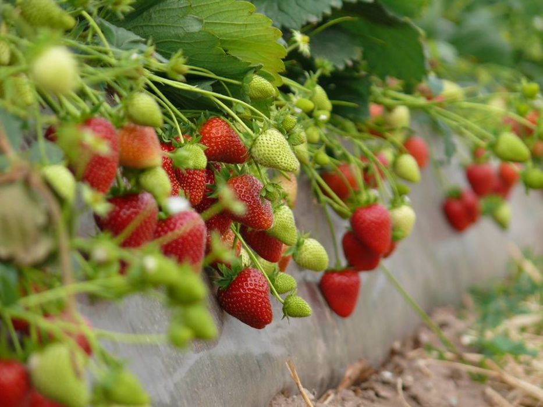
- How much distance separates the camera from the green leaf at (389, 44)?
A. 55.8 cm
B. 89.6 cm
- B.
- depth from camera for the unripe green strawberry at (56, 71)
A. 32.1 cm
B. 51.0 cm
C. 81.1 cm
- B.
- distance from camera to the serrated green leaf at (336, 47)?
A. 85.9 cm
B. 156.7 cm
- A.
